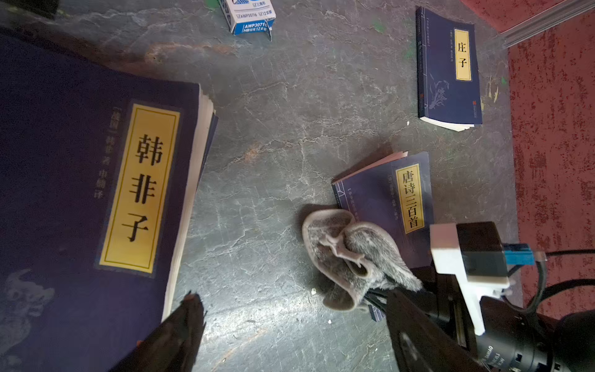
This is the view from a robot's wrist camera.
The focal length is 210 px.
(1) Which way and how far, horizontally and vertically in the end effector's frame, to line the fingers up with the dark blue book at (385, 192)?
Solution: 12.2 cm to the right / 4.9 cm down
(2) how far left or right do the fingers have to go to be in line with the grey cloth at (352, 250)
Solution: 6.1 cm to the right
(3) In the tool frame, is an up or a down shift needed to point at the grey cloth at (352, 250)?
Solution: down
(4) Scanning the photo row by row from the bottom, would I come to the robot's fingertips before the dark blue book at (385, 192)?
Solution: yes
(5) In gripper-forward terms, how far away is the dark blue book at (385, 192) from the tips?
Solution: 18.6 cm
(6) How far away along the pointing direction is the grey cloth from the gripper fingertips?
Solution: 10.6 cm
